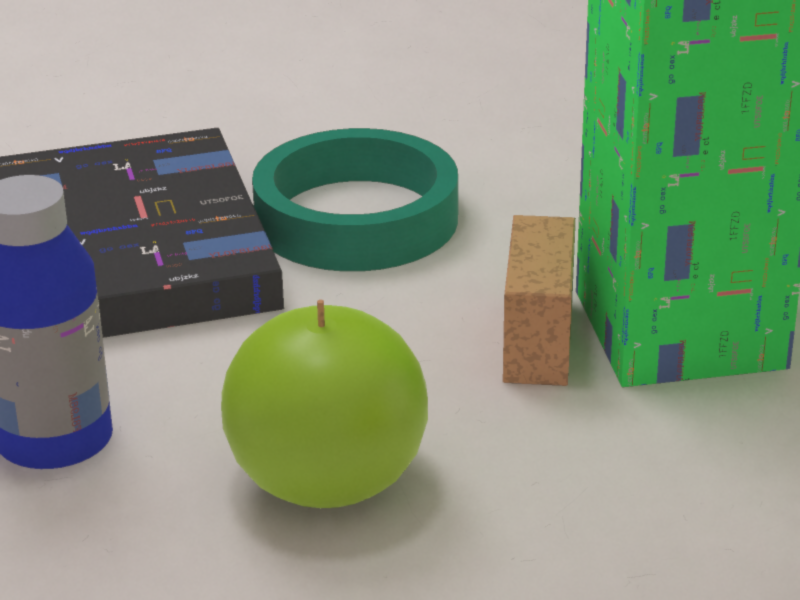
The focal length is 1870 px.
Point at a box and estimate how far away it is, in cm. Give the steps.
Pixel: (538, 300)
Edge pixels: (504, 298), (571, 301)
Span in pixels = √((571 - 504)² + (301 - 298)²) = 67 px
Real span ≈ 2.6 cm
Distance from the camera = focal length × real span / span in pixels = 1870 × 2.6 / 67 = 72.6 cm
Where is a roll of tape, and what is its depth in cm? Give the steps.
Pixel: (356, 232)
Edge pixels: (253, 200), (457, 200)
Span in pixels = 457 - 253 = 204 px
Real span ≈ 9.3 cm
Distance from the camera = focal length × real span / span in pixels = 1870 × 9.3 / 204 = 85.2 cm
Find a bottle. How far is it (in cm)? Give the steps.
Pixel: (48, 333)
Edge pixels: (56, 181), (56, 467)
Span in pixels = 467 - 181 = 286 px
Real span ≈ 11.2 cm
Distance from the camera = focal length × real span / span in pixels = 1870 × 11.2 / 286 = 73.2 cm
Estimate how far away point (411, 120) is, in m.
0.97
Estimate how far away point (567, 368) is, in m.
0.76
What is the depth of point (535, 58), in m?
1.03
